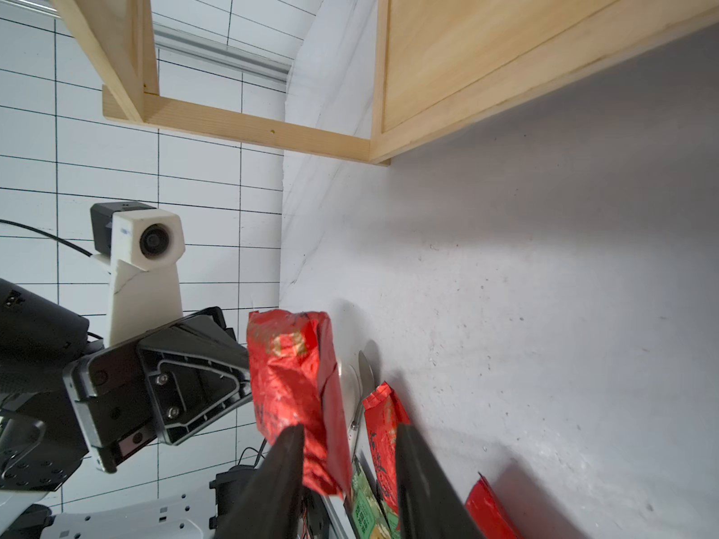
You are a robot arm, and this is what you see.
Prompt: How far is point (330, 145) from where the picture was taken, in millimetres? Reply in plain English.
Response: It's 272 mm away.

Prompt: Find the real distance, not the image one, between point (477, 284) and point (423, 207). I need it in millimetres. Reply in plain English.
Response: approx 81 mm

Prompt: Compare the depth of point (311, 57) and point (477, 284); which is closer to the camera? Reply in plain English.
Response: The nearer one is point (477, 284).

